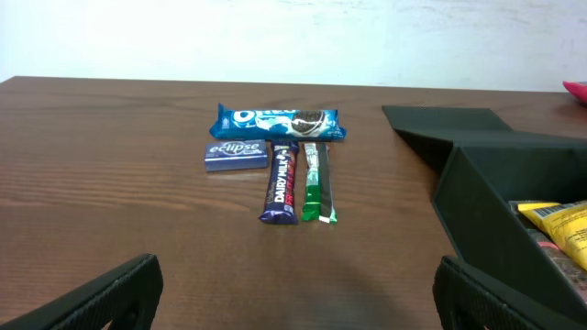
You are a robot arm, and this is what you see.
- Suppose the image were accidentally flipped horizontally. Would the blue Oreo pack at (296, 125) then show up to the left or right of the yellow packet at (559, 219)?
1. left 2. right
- 2.
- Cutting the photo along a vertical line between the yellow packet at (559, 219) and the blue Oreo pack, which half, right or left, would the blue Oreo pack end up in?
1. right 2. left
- 2.
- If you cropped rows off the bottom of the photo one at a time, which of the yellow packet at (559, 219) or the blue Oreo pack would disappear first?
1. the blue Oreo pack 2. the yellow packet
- 2.
